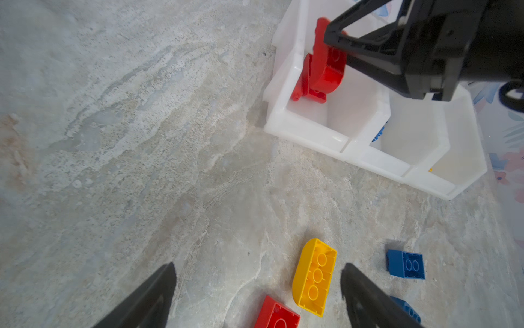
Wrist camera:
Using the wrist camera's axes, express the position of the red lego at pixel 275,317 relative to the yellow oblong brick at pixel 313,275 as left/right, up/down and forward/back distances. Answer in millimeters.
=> 45 millimeters left; 19 millimeters down; 32 millimeters back.
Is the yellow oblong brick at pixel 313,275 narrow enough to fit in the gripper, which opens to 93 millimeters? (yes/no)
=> Yes.
